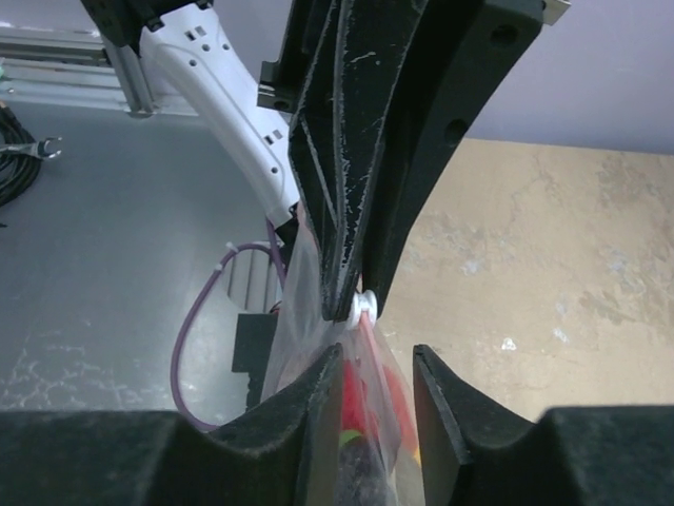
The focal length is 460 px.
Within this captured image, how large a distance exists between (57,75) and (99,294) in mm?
383

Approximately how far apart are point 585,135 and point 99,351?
0.75m

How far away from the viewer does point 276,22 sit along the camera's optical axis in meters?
0.61

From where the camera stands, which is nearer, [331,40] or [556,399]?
[331,40]

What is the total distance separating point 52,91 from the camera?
68.9 centimetres

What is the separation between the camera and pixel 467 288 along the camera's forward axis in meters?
0.56

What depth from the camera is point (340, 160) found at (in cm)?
15.0

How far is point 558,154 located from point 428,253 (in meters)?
0.30

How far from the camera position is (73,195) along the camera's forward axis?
59.5 centimetres

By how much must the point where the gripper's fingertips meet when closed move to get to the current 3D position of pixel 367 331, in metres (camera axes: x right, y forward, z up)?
(-0.002, 0.021, -0.001)

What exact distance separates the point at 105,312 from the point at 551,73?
25.65 inches

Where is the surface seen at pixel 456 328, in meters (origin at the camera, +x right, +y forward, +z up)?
(0.141, 0.527, -0.089)

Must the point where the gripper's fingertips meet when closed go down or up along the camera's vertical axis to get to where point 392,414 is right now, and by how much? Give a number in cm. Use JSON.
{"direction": "down", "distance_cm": 2.5}

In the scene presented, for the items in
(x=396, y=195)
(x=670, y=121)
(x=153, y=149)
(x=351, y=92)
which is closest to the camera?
(x=351, y=92)

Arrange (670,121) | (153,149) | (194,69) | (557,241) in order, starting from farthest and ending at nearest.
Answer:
1. (670,121)
2. (153,149)
3. (557,241)
4. (194,69)

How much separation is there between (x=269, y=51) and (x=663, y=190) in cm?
62.7

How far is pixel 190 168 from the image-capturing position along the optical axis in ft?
2.06

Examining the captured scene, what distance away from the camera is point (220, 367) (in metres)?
0.49

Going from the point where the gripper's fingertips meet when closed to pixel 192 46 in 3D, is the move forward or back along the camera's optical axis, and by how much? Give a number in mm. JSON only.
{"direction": "forward", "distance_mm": 248}

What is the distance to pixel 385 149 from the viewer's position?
0.519 feet

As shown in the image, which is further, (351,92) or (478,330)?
(478,330)

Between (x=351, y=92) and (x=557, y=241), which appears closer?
(x=351, y=92)

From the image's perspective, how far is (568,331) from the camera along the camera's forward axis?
529 millimetres

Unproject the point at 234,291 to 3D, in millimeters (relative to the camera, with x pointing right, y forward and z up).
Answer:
(-115, 533, -44)

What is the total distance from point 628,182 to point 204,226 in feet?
2.04

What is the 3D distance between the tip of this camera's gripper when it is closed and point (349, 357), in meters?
0.03

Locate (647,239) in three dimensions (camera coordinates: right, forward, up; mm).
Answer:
(443, 608, 19)
